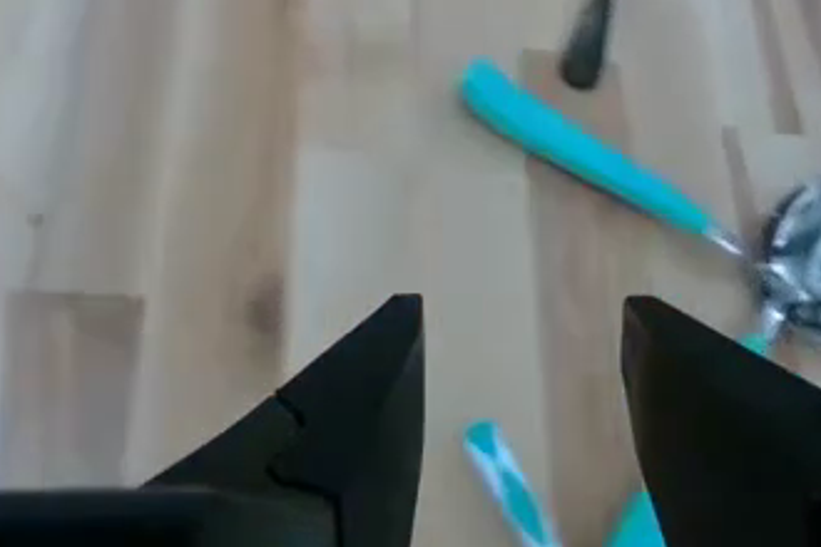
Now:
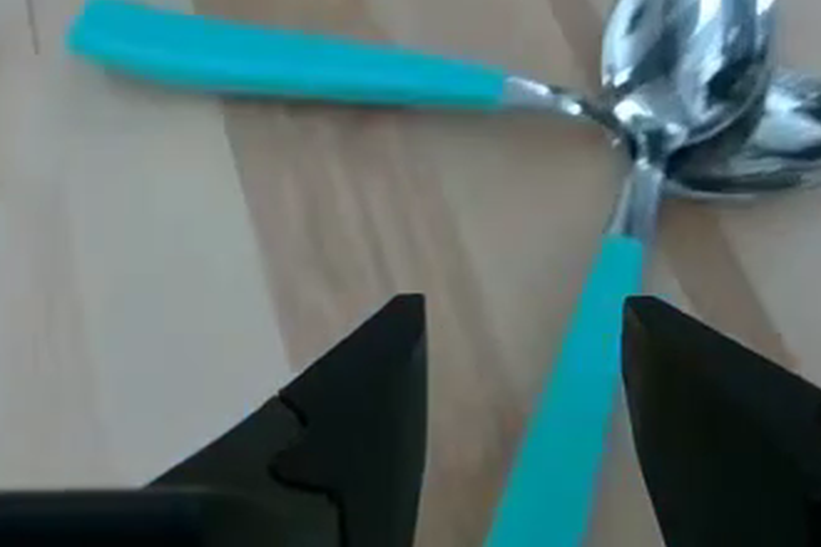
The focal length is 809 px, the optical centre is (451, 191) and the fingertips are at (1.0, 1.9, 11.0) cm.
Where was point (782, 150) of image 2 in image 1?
out of view
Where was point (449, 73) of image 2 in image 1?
[676, 201]
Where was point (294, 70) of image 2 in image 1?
[587, 161]
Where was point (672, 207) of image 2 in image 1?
[784, 335]
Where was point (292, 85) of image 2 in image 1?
[584, 169]
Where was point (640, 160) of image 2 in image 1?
[769, 300]
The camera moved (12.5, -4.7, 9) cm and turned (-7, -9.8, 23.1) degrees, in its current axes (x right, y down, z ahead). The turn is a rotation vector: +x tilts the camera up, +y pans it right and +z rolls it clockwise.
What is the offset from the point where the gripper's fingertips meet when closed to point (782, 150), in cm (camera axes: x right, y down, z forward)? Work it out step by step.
Match in image 1: out of view, so can't triangulate
Depth by eye: about 17.9 cm
Right of the camera = (x - centre x) * depth / focal length = (782 - 451) * 17.9 / 809 = 7.3 cm
Down from the camera = (y - centre y) * depth / focal length = (150 - 191) * 17.9 / 809 = -0.9 cm
From the fingertips = (right, down, depth) - fingertips = (7.3, -0.9, 17.9) - (1.0, 1.9, 11.0) = (6.3, -2.8, 6.9) cm
Between the fingers? no
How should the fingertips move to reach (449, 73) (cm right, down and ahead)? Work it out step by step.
Match in image 1: (676, 201)
Lens distortion: small
Corrected for the turn = (676, 201) rotated by (7, 9.8, -23.1) degrees = (798, -24)
Disparity in x = 798 - 449 = 349 px
Pixels from centre = 798 - 451 = 347 px
Depth = (focal length * move right - pixels from centre * move ahead) / disparity = (809 * 12.5 - 347 * 9) / 349 = (10112.5 - 3123) / 349 = 6989.5 / 349 = 20.0 cm
Right of the camera = (x - centre x) * depth / focal length = (449 - 451) * 20.0 / 809 = 0.0 cm
Down from the camera = (y - centre y) * depth / focal length = (73 - 191) * 20.0 / 809 = -2.9 cm
From the fingertips = (right, down, depth) - fingertips = (0.0, -2.9, 20.0) - (1.0, 1.9, 11.0) = (-1.0, -4.8, 9.0) cm
Between the fingers? no
